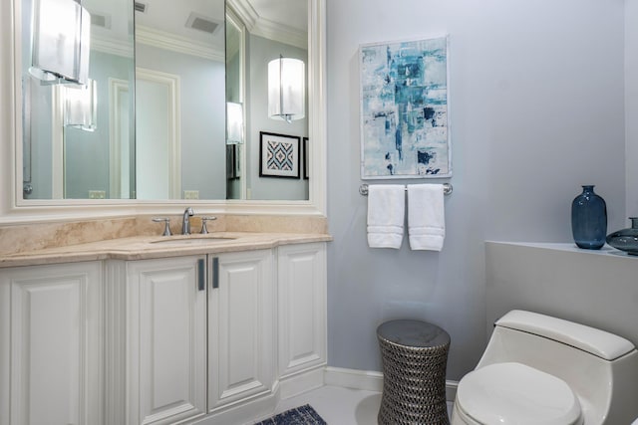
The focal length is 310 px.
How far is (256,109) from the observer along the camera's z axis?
201cm

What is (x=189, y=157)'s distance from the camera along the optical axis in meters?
2.01

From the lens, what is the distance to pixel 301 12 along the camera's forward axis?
6.24ft

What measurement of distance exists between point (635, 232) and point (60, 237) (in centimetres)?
242

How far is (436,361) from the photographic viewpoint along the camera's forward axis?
142 centimetres

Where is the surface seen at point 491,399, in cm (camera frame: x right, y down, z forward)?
(55, 60, 99)

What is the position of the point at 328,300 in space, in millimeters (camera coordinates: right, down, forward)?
(58, 534, 1883)

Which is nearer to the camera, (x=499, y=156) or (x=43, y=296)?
(x=43, y=296)

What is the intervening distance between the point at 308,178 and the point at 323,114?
0.39 metres

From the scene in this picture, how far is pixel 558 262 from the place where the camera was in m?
1.41

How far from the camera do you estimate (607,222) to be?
4.86 ft

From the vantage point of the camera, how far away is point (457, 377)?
170cm

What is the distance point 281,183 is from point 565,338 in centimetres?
157

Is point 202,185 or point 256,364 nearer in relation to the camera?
point 256,364

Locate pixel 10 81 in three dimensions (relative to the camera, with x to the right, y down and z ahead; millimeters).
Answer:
(-1223, -522, 1227)

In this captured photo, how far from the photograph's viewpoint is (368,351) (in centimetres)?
183

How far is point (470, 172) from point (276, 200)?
113 centimetres

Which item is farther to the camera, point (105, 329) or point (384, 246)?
point (384, 246)

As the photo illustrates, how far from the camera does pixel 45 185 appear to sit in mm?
1378

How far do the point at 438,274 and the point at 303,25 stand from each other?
5.52 ft

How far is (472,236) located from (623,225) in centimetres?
68

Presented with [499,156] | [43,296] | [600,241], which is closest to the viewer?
[43,296]

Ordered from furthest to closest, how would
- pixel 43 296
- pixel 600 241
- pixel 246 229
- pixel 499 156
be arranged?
pixel 246 229 > pixel 499 156 > pixel 600 241 > pixel 43 296
